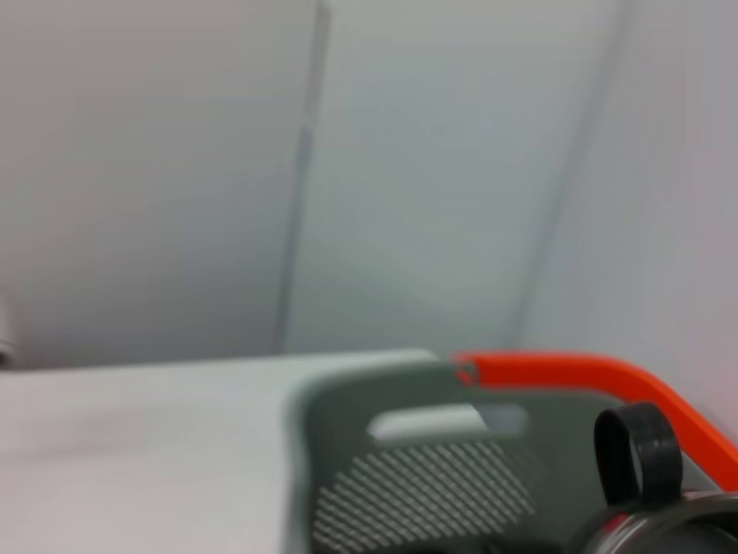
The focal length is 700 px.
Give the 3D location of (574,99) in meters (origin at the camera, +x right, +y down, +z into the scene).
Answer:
(0.206, -0.188, 0.728)

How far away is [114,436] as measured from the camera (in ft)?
1.951

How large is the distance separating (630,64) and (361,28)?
0.253 metres

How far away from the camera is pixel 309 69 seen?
66.6cm

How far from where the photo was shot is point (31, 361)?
0.757 meters

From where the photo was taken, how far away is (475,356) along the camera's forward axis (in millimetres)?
452

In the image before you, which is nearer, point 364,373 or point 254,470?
point 364,373

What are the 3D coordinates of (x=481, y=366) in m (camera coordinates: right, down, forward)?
(0.068, 0.055, 0.451)

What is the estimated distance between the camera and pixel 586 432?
497mm

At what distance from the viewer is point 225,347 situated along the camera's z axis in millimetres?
816

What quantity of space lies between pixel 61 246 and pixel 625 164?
553 millimetres

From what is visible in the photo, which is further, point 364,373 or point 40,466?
point 40,466

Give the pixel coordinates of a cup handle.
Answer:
(637, 454)

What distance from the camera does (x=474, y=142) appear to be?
74.4cm

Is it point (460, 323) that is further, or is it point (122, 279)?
point (460, 323)

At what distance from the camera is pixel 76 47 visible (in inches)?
24.02

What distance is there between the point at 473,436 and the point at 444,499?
58mm

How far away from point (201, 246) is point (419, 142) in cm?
25.4
